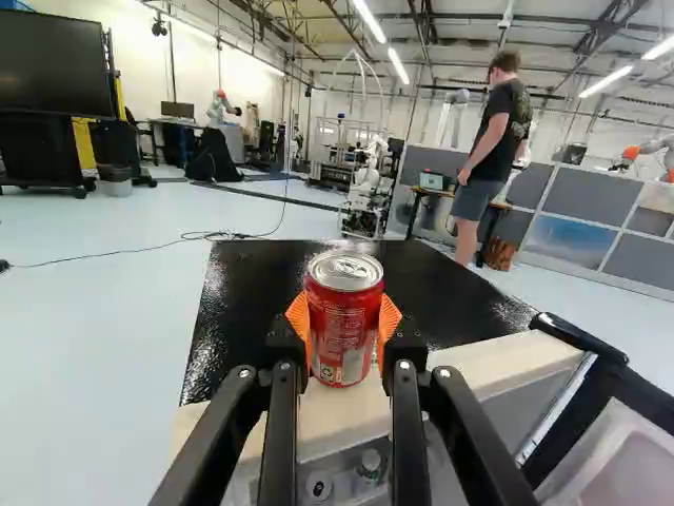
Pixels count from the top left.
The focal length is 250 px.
Operator: Judging from the image, how far is the upright red can at pixel (343, 316) from the point at (71, 176)?
(A) 15.1 feet
(B) 7.5 feet
(C) 3.7 feet
(D) 1.9 feet
Robot: A
Operator: Give an estimate of the distance between the point at (398, 15) and the point at (583, 423).
(A) 13.0 feet
(B) 26.9 feet
Robot: B
Operator: I want the depth gap: how far behind the upright red can at pixel (343, 316) is the point at (569, 180)?
(A) 14.4 feet
(B) 23.8 feet
(C) 39.2 feet
(D) 8.7 feet
Robot: D
Operator: How far back from the lens is the point at (398, 15)?
(A) 11.4 feet
(B) 31.2 feet
(C) 51.6 feet
(D) 18.8 feet
Robot: D
Operator: If I'm looking through this camera, how far away is the point at (102, 188)?
(A) 5.4 feet
(B) 11.7 feet
Robot: B
Operator: The point at (273, 208): less than 9.9 feet from camera?
(A) No
(B) Yes
Robot: A
Operator: What distance separates the point at (71, 176) from the camera?
(A) 21.3 feet
(B) 4.6 feet
(C) 45.8 feet
(D) 9.9 feet
Robot: D
